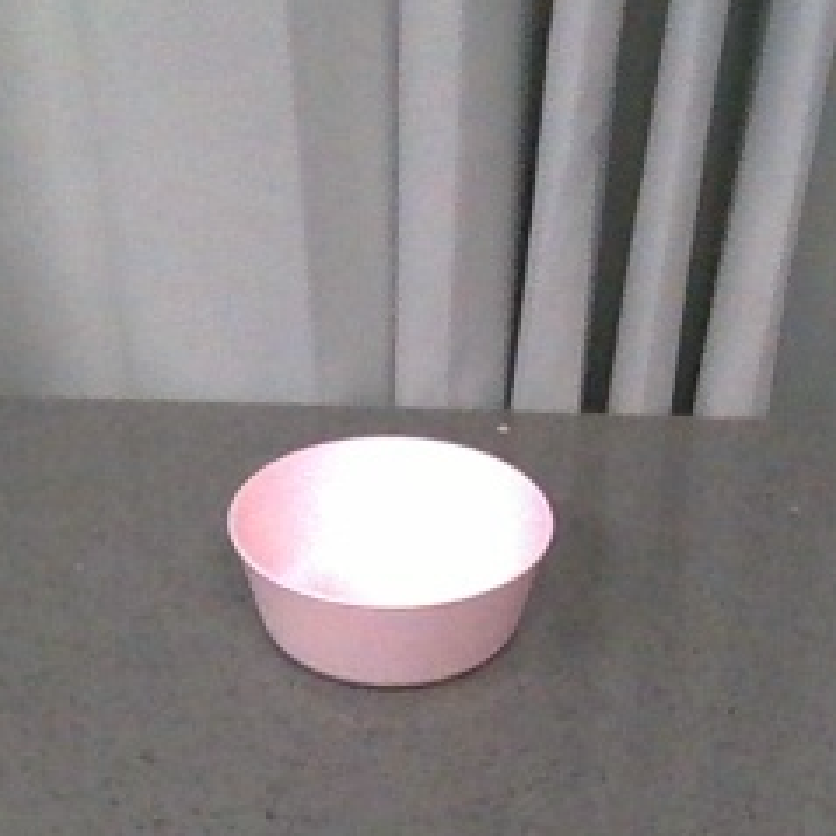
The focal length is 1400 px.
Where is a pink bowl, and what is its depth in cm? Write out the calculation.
Position in the image: (390, 554)
Edge pixels: (243, 561), (540, 561)
Apparent size = 540 - 243 = 297 px
Physical size ≈ 11.0 cm
Distance from the camera = focal length * physical size / apparent size = 1400 * 11.0 / 297 = 51.9 cm
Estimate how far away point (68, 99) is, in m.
0.62
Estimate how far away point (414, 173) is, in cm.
61.8
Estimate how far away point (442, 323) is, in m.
0.66
